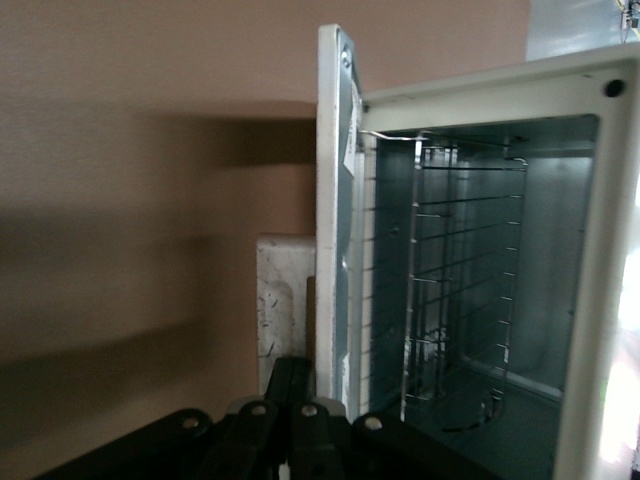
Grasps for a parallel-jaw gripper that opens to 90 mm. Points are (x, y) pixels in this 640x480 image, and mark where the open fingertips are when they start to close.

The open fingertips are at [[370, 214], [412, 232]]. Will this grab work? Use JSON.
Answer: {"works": false, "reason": "finger_hits_object"}

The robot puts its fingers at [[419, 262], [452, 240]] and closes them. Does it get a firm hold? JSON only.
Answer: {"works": false, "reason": "misses"}

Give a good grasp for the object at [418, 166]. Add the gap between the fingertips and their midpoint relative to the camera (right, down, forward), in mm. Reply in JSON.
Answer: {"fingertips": [[388, 238], [429, 207]], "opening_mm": 69, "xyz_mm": [75, -16, 337]}

